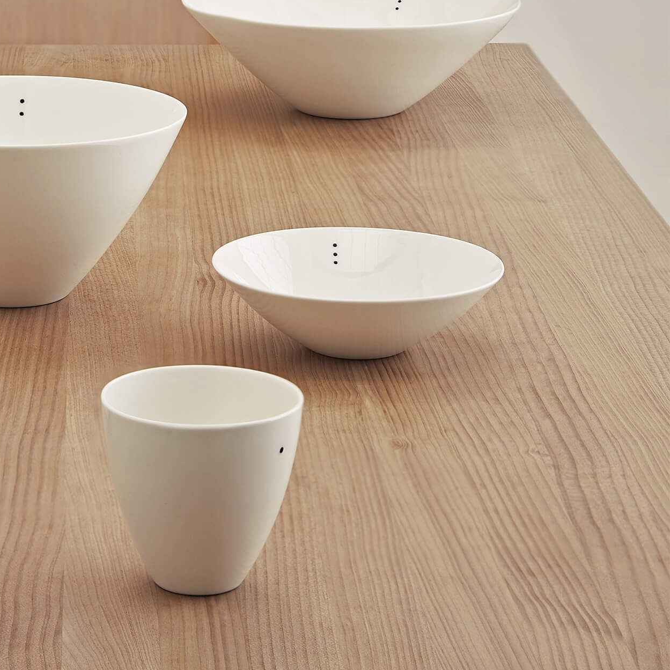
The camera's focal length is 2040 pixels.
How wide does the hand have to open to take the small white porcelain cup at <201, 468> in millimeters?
81
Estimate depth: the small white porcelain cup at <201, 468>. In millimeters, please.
890
